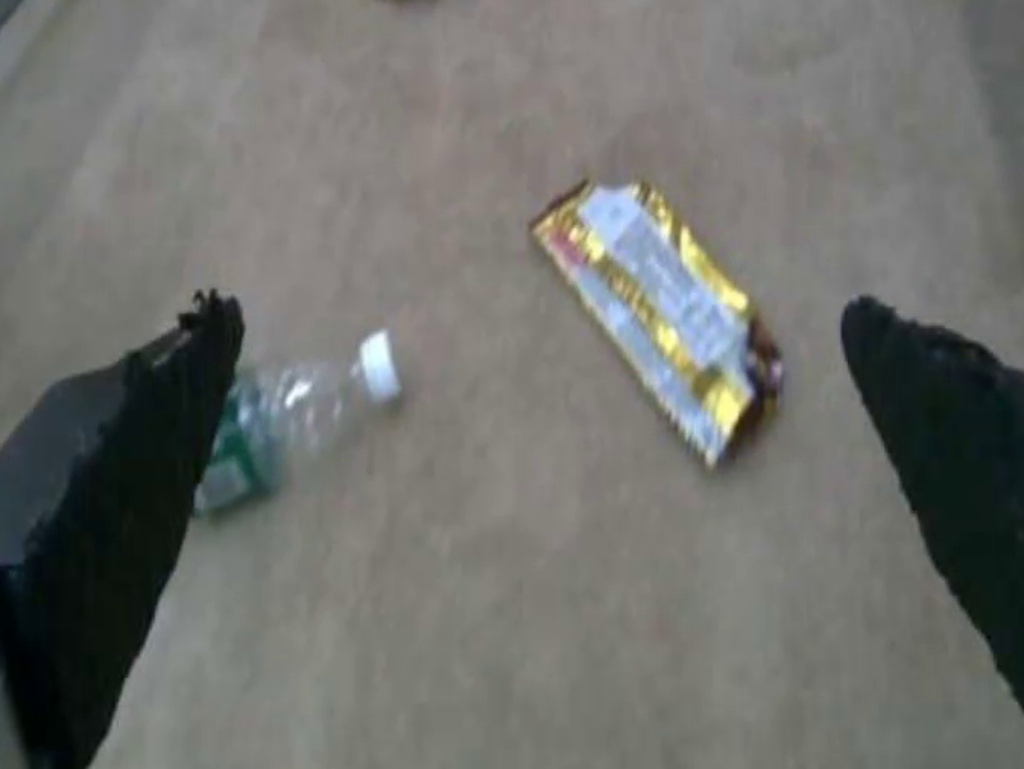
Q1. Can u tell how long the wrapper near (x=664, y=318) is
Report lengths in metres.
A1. ~0.18 m

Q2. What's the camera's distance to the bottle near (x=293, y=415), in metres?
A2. ~0.45 m

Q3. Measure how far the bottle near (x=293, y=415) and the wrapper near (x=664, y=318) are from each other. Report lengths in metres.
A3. ~0.23 m

